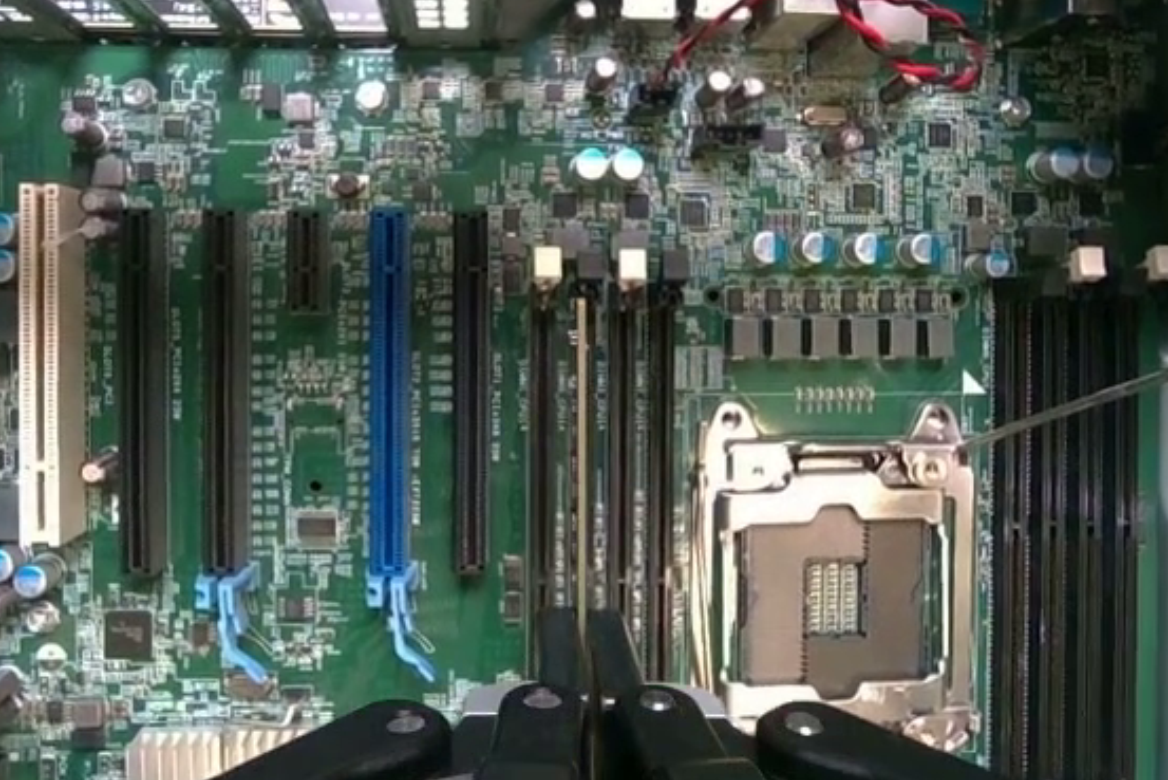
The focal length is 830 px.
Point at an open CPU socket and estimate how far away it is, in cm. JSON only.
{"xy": [839, 580], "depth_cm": 21.8}
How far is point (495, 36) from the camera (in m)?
0.209
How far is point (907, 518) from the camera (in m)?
0.217
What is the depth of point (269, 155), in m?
0.211
